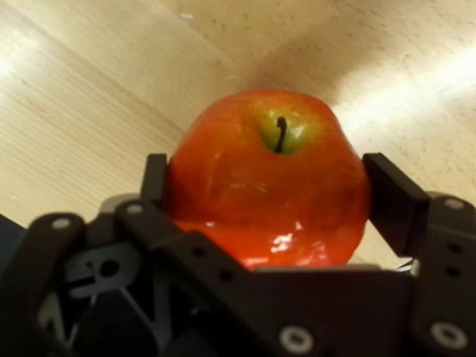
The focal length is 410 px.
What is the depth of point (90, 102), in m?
0.202
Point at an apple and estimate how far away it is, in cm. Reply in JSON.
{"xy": [280, 206], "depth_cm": 13.1}
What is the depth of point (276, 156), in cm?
13.8
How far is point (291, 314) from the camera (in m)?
0.071
